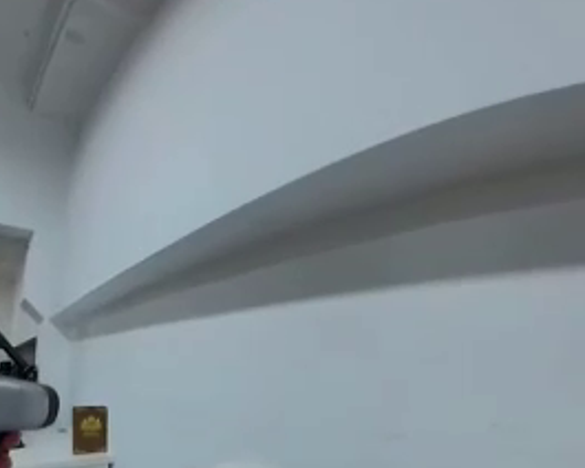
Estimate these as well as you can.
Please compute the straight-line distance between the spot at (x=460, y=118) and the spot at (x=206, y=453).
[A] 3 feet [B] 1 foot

A

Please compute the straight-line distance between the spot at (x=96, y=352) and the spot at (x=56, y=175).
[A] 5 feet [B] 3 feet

A

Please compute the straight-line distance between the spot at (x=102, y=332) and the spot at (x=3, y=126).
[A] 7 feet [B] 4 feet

A

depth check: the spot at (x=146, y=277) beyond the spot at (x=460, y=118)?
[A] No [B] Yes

B

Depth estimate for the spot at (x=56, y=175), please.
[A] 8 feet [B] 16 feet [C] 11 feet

A

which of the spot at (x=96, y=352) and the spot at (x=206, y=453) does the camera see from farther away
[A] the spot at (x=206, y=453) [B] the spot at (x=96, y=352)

B

